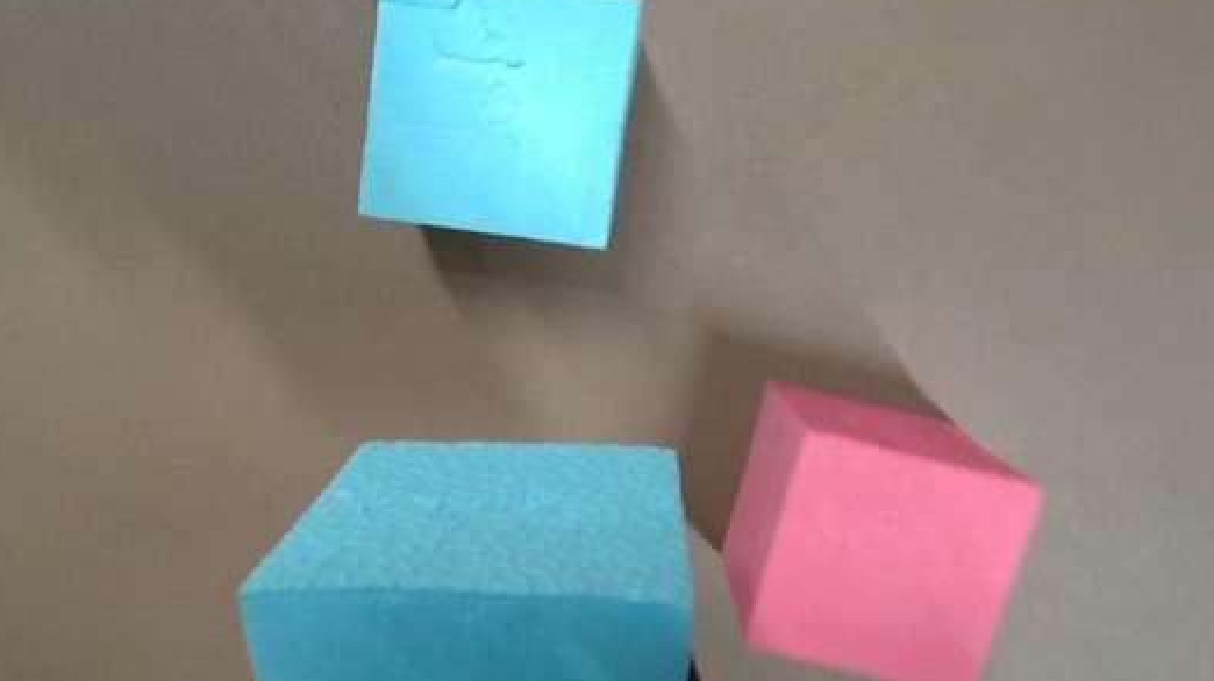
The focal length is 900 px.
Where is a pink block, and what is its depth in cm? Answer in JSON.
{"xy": [877, 540], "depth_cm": 22.1}
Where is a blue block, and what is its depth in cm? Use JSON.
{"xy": [468, 621], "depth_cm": 12.1}
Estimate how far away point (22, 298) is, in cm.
29.6
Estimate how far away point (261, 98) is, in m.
0.277
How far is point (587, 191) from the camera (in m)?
0.214
